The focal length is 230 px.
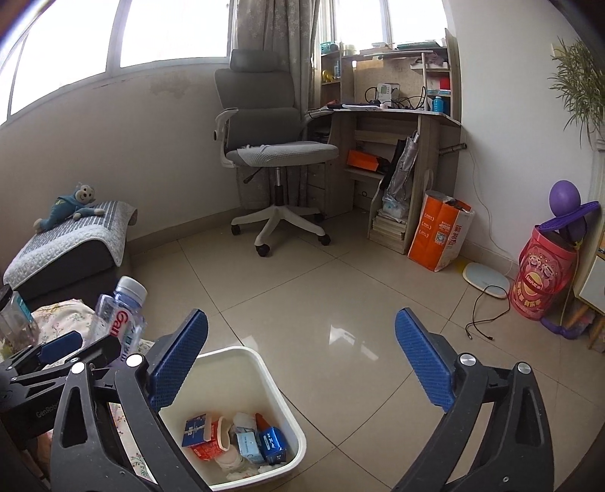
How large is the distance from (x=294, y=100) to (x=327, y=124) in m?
0.26

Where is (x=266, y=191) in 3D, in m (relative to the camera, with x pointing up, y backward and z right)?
(0.347, -1.421, -0.227)

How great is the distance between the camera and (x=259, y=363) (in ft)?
1.04

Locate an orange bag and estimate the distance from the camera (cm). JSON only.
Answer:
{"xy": [439, 235], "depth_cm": 89.5}

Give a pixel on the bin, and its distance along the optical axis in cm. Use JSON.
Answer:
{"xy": [265, 379], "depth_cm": 29.9}

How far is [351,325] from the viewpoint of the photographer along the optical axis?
718 millimetres

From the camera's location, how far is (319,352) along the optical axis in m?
0.63

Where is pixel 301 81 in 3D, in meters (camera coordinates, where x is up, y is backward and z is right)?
(0.999, -1.158, -0.008)

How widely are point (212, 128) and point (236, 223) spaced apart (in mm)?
589

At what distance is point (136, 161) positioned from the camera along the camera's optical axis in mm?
952

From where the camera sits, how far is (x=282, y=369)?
1.897 feet

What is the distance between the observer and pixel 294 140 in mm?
1280

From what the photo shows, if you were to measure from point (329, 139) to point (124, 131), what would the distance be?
1177mm

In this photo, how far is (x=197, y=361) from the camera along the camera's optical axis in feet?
1.02

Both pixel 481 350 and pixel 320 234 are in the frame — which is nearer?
pixel 481 350

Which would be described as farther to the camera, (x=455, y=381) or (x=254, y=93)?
(x=254, y=93)

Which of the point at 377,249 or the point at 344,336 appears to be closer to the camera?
the point at 344,336

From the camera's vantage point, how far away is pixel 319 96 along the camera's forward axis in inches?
56.89

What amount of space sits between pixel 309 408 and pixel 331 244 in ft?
2.75

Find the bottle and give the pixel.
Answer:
[125, 322]

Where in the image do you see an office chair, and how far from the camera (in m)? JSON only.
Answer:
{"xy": [272, 151], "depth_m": 0.857}

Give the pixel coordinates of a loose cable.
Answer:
[484,314]
